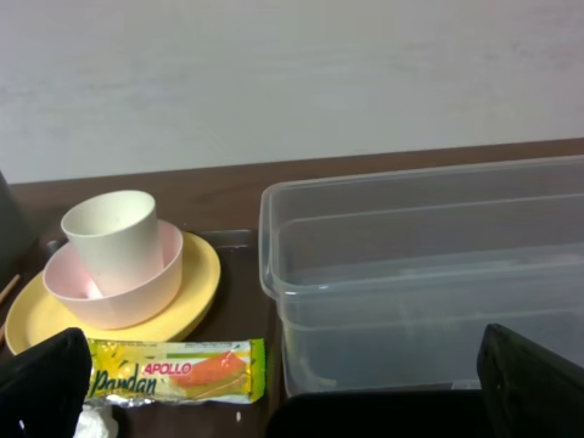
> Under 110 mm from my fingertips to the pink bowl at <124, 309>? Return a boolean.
false
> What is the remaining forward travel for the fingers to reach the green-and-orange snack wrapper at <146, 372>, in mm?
128 mm
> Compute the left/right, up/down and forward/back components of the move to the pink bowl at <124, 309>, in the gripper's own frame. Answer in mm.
122 mm left, 126 mm down, 182 mm forward
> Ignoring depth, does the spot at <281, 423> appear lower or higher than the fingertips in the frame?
lower
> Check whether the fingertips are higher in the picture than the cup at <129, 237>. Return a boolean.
false
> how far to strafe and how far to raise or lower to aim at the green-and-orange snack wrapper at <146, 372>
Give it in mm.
90 mm left, 138 mm down
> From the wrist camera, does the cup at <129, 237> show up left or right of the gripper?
left
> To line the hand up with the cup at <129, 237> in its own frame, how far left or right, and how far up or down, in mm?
113 mm left, 68 mm down
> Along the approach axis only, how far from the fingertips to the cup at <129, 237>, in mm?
195 mm
